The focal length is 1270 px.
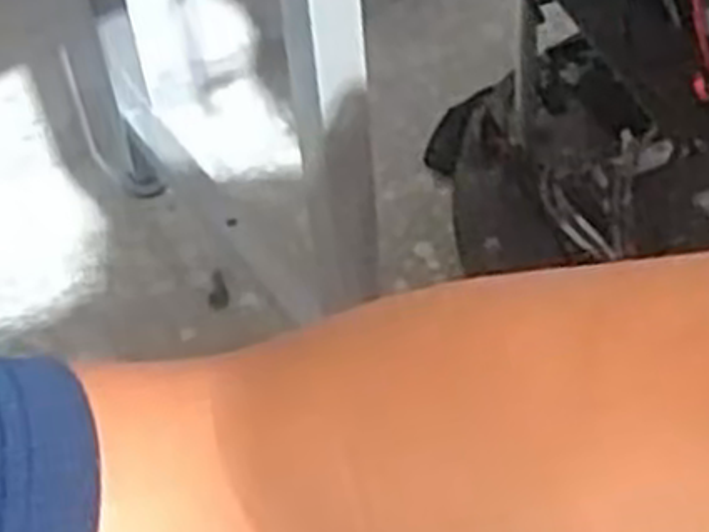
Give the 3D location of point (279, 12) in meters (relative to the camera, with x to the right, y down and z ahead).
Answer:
(-0.087, -0.294, 1.447)

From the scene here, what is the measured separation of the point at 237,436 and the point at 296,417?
1.6cm

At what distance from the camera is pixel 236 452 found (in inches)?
12.73

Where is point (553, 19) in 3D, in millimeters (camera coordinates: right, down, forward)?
(195, -242, 1226)

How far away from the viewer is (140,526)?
0.306 metres

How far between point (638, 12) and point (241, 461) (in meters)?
0.708

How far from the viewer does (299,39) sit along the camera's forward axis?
4.889ft

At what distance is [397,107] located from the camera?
152.6 cm

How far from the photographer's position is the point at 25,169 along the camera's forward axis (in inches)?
55.46

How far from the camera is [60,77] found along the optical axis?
1316 millimetres

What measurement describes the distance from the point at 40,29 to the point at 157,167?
8.81 inches

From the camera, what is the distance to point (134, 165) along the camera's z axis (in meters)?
1.407

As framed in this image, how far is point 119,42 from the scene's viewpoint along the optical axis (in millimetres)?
1258

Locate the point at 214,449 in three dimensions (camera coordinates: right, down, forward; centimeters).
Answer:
(-3.5, 4.5, 32.3)

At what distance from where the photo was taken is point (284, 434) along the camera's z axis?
32.0 centimetres
